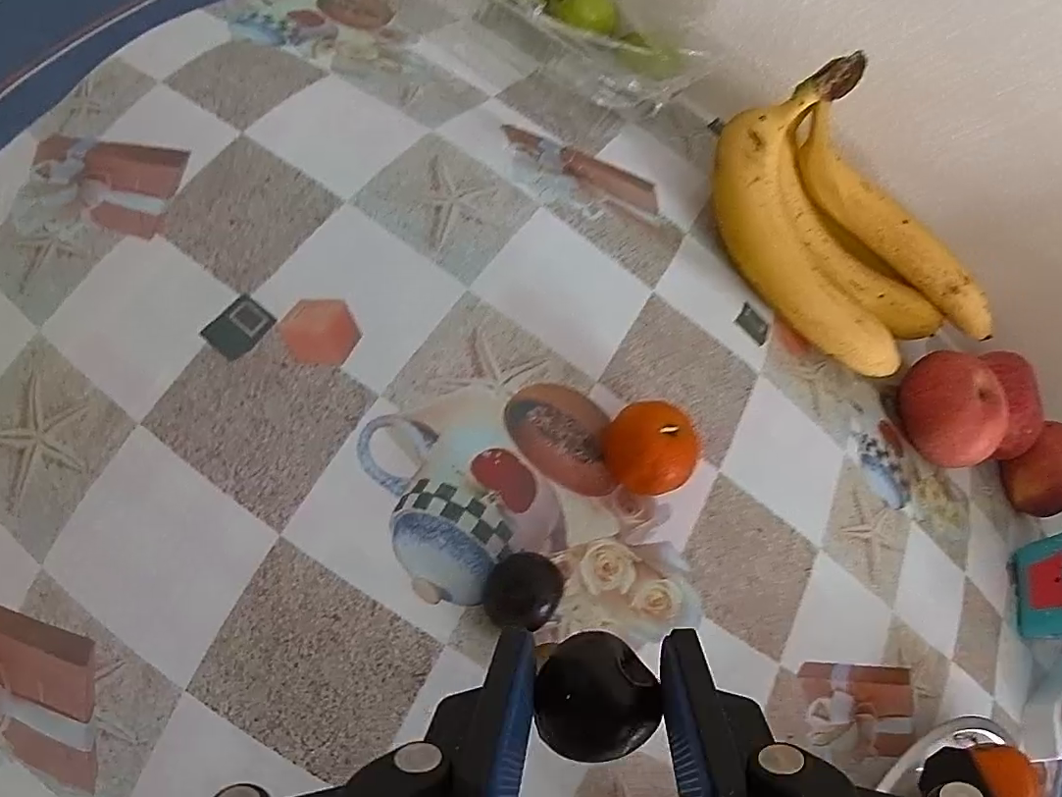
Question: Jaw opening for the small orange mandarin seen at [654, 443]?
A. 22 mm B. 35 mm
Answer: B

Question: Need the farther of the small dark round plum seen at [599, 700] and the green fruit seen at [582, 4] from the camera.
A. the green fruit B. the small dark round plum
Answer: A

